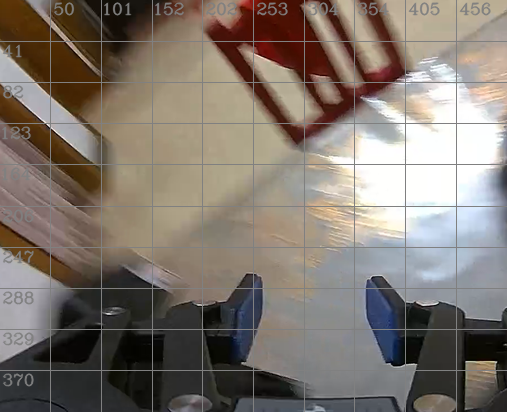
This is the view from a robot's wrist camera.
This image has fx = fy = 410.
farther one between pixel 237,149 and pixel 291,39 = Pixel 237,149.
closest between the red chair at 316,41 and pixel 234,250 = Pixel 234,250.
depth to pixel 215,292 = 46.2 cm.
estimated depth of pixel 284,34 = 80.5 cm.
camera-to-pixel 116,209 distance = 202.2 cm.
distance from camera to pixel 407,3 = 164.8 cm.
